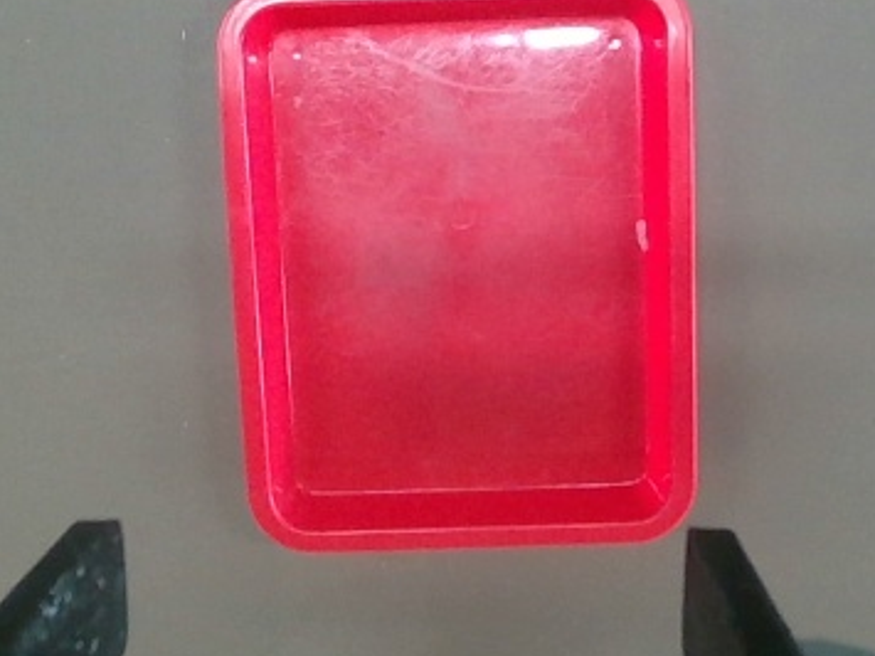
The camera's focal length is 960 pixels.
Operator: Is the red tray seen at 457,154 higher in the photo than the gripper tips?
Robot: Yes.
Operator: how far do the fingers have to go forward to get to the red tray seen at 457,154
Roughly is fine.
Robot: 41cm forward.
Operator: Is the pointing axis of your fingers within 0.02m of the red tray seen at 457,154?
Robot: no
